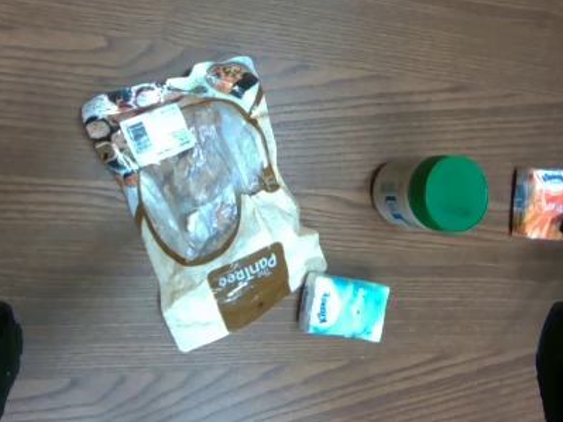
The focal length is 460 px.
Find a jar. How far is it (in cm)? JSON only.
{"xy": [431, 191], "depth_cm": 37.4}
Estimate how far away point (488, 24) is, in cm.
50.3
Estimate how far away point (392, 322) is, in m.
0.457
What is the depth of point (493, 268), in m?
0.493
